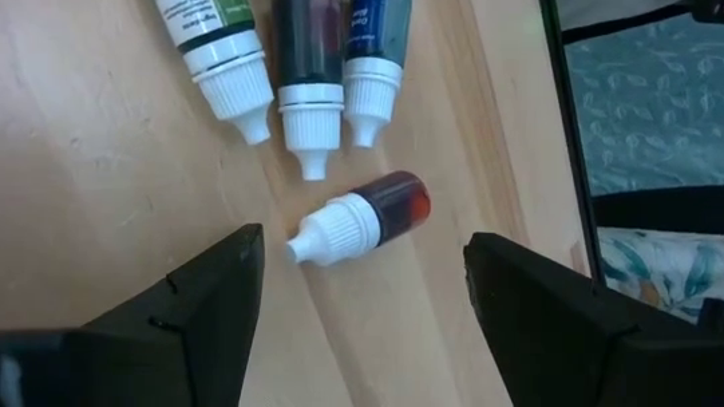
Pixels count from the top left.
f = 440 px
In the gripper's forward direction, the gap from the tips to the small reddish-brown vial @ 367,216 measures 1.2 cm.
